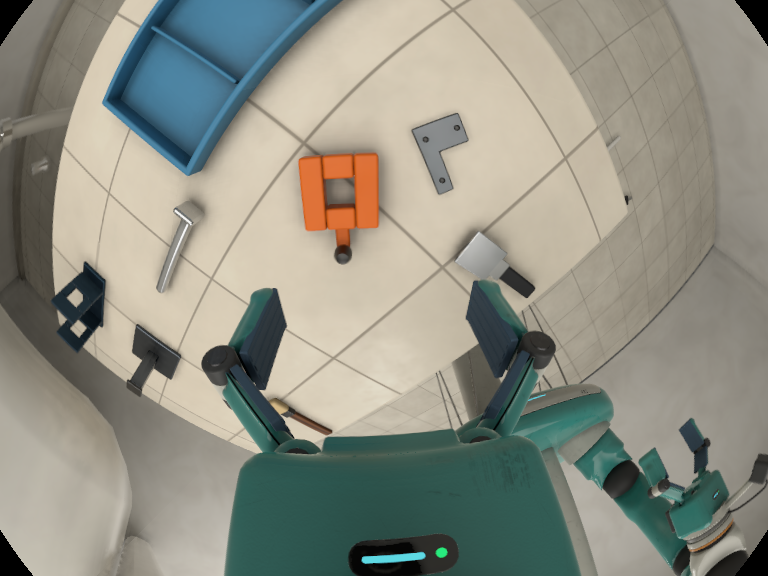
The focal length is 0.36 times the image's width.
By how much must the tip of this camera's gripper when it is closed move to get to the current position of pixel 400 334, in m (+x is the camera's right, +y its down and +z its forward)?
(0.026, 0.055, 0.226)

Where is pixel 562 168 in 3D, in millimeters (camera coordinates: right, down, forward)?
(205, -137, 246)

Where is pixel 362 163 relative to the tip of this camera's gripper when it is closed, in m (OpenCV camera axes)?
(-0.015, -0.117, 0.086)

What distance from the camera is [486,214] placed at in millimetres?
276

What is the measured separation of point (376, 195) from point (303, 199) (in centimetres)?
6.8

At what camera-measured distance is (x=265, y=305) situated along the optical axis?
0.375 ft

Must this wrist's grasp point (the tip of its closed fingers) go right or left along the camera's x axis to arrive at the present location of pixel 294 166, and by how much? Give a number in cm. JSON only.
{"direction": "left", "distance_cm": 8.2}

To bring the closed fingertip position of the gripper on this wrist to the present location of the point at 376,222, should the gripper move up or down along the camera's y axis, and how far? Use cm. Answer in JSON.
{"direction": "up", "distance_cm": 7.0}

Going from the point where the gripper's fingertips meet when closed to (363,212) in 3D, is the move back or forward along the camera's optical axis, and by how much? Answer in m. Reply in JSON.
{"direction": "forward", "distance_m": 0.112}

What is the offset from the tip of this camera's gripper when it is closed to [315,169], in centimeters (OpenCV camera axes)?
(-5.7, -11.3, 8.6)

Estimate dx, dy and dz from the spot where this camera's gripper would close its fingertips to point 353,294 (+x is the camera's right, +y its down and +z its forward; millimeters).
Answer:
(-32, 0, 186)

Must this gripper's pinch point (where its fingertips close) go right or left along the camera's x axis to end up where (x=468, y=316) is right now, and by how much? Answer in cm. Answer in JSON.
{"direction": "right", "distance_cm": 4.8}

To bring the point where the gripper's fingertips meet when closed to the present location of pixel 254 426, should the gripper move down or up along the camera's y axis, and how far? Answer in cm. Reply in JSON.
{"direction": "down", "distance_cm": 3.6}

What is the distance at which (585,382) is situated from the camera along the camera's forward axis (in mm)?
2001

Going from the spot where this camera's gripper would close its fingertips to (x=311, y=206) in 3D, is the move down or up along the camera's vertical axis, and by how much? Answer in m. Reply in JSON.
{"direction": "up", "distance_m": 0.083}

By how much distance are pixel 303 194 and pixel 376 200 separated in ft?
0.222

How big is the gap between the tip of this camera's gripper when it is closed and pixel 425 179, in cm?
16.9

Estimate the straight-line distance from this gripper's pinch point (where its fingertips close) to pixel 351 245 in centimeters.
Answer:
16.3

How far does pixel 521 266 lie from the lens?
31.6cm

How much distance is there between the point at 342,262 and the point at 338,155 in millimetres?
100
